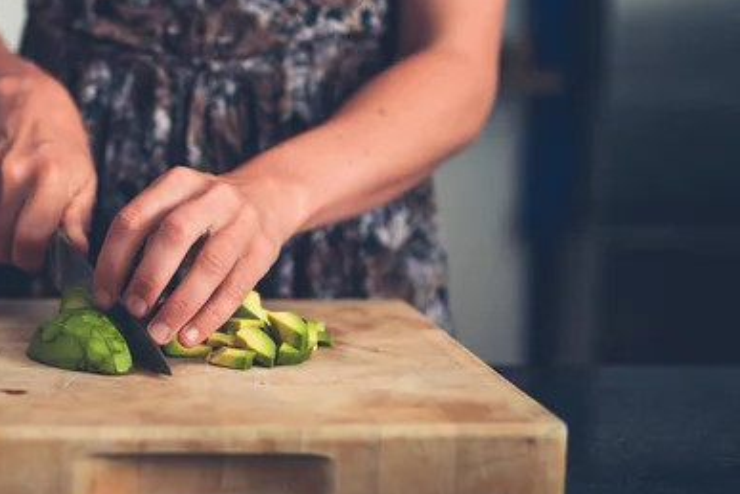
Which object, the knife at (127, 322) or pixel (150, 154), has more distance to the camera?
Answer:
Pixel (150, 154).
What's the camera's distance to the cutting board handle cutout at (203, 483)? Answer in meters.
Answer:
1.011 m.
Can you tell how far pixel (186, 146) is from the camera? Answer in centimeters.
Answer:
143.9 cm.
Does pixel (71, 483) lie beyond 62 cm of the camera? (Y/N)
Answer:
Y.
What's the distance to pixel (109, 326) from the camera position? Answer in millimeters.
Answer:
1132 mm.
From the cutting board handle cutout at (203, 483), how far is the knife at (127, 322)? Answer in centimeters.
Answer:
16.0 cm.
